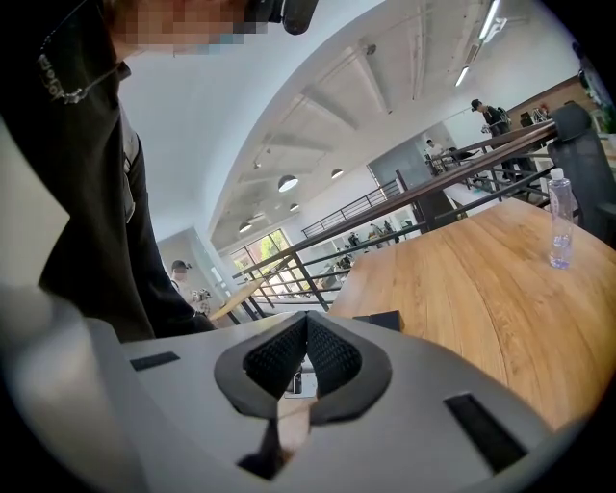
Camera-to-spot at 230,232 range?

Approximately 5.72 m.

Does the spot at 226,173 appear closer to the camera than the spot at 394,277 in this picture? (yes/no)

No.

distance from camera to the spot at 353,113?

Approximately 3.70 m.

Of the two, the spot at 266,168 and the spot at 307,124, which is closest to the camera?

The spot at 307,124.

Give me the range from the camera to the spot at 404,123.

Approximately 3.80 m.

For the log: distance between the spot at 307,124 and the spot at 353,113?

Approximately 1.72 m.

